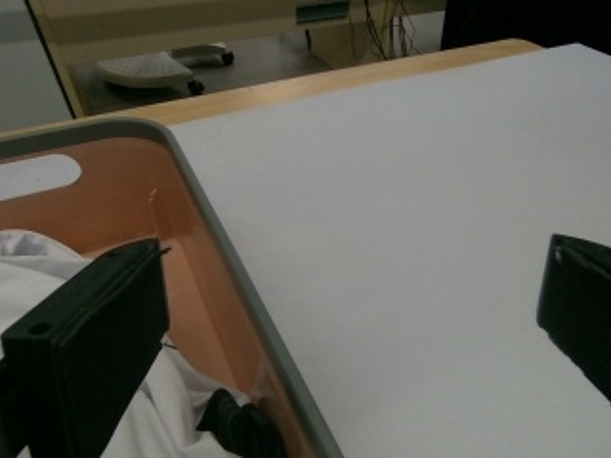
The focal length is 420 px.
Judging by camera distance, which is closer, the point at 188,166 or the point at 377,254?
the point at 188,166

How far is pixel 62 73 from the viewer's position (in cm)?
122.5

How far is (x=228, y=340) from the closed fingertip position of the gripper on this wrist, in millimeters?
123

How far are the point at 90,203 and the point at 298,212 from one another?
0.14m

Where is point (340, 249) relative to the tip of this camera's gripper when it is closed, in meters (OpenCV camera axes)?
(0.015, 0.007, 0.183)

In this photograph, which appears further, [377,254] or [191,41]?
[191,41]

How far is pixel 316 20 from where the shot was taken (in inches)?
59.20

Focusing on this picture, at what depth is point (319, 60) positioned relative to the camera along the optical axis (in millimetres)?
2105

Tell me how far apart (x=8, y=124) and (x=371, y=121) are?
1261 millimetres

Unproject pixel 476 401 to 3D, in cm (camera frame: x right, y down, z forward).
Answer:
(9.0, 9.1, 21.6)

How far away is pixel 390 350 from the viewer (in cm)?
23.7

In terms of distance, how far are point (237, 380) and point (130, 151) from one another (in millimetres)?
152

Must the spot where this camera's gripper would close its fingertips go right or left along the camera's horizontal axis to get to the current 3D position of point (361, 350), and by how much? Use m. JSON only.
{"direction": "right", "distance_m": 0.022}

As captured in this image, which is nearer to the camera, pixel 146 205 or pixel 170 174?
pixel 170 174

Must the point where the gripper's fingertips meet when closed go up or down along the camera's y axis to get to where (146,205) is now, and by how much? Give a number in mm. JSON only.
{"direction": "up", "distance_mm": 24}

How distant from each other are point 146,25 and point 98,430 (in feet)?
4.74

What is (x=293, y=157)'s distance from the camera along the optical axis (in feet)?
1.25

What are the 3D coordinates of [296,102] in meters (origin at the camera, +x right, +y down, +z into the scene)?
(-0.010, -0.141, 0.459)

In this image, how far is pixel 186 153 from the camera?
0.38m

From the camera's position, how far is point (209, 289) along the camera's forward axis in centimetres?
23.1

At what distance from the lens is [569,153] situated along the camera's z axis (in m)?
0.39

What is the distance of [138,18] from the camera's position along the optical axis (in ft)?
4.10

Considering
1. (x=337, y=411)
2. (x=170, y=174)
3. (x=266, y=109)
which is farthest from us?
(x=266, y=109)

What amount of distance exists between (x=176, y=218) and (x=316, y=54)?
2.10 metres

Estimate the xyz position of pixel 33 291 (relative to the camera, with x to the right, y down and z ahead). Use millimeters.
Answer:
(-127, 29, 192)

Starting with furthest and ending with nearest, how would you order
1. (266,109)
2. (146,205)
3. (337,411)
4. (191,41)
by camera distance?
1. (191,41)
2. (266,109)
3. (146,205)
4. (337,411)

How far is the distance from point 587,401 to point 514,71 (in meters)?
0.45
